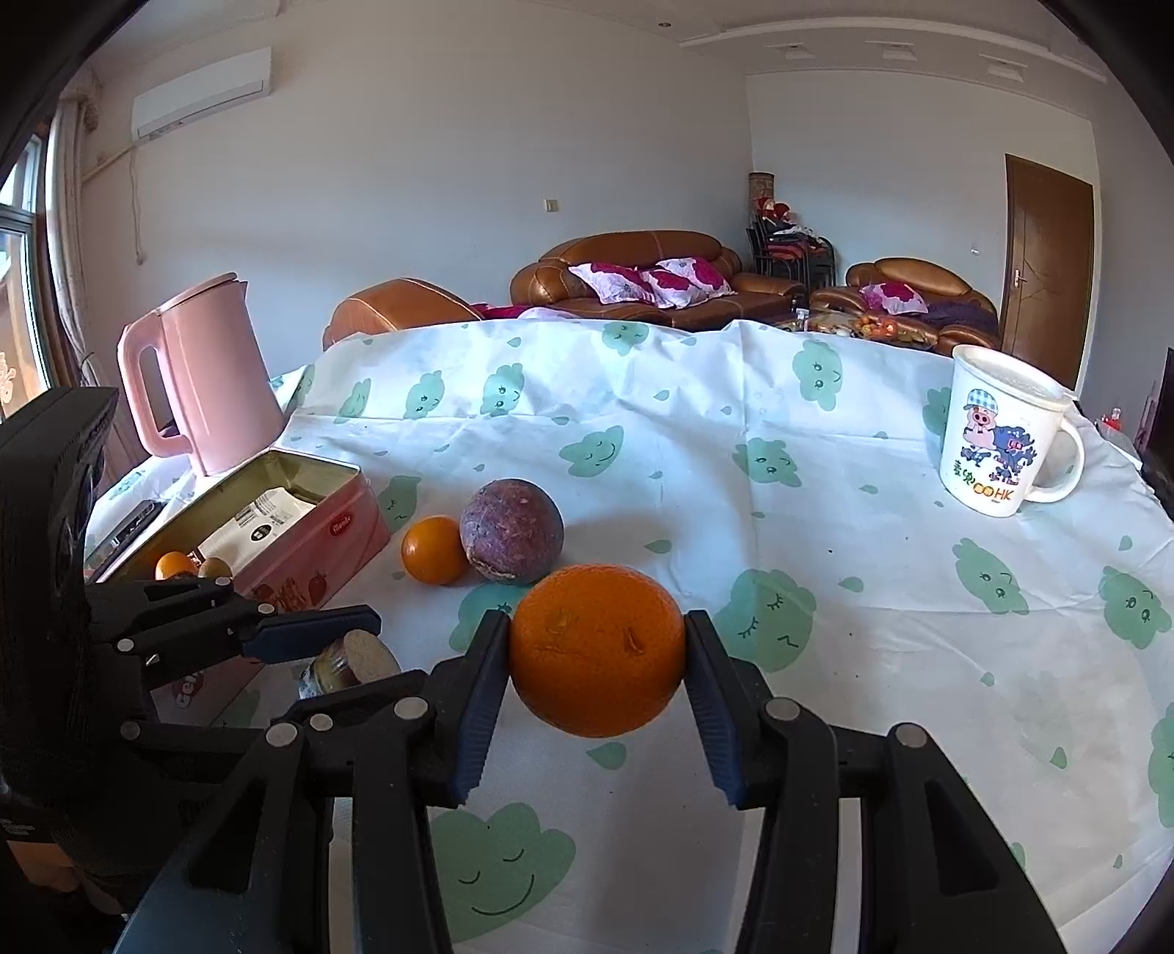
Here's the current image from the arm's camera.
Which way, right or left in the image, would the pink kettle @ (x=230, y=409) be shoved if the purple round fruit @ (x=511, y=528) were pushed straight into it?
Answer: Left
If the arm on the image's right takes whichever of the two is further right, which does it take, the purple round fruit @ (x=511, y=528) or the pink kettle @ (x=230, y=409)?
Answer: The purple round fruit
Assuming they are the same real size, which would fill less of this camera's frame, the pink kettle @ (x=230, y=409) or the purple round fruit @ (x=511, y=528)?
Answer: The pink kettle
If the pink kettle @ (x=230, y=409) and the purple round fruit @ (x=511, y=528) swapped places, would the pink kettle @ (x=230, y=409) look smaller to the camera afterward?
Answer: No
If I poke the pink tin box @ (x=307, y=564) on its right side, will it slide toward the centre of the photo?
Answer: No
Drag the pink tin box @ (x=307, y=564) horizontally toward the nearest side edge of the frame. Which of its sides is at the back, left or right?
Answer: Right
